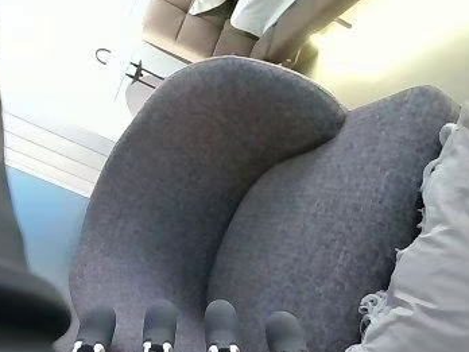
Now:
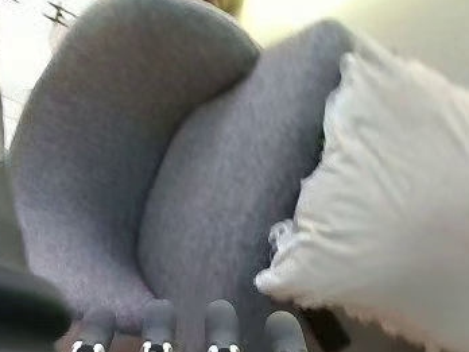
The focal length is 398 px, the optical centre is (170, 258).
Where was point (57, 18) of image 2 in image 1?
[136, 76]
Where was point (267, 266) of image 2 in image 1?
[359, 340]
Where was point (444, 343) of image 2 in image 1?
out of view
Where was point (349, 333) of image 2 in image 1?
out of view
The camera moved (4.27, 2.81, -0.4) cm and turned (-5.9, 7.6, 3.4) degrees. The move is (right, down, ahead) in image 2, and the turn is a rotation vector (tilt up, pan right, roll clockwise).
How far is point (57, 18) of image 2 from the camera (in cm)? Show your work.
Same point in image 1: (136, 76)
Lens distortion: small
Corrected for the turn = (136, 76) rotated by (5.9, -7.6, -3.4) degrees = (65, 23)
Shift in x = 65 - 57 = 8 px, too small to triangulate
Depth ≈ 237.5 cm
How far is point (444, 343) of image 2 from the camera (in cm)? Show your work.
Same point in image 1: out of view, so can't triangulate
Depth ≈ 61.4 cm
